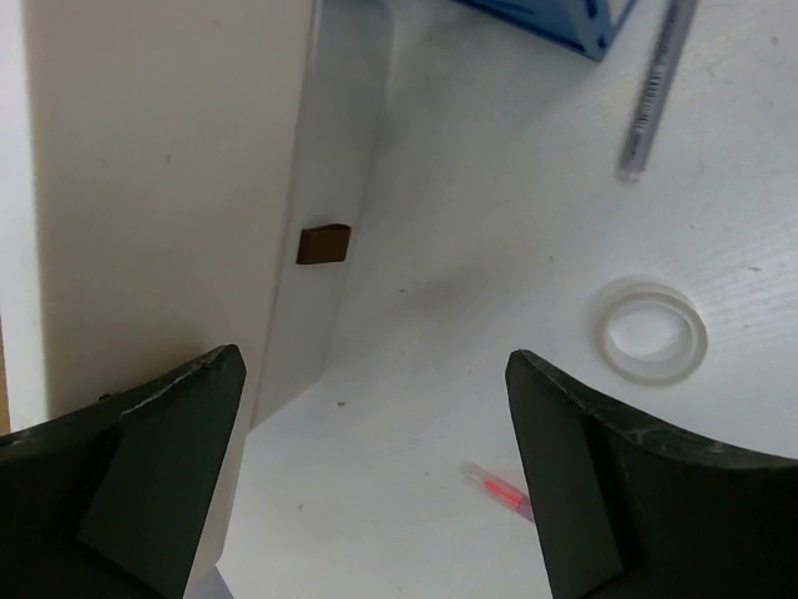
1. What is the Euclidean distance from the gripper fingertips to the pen located at (499,489)?
219 millimeters
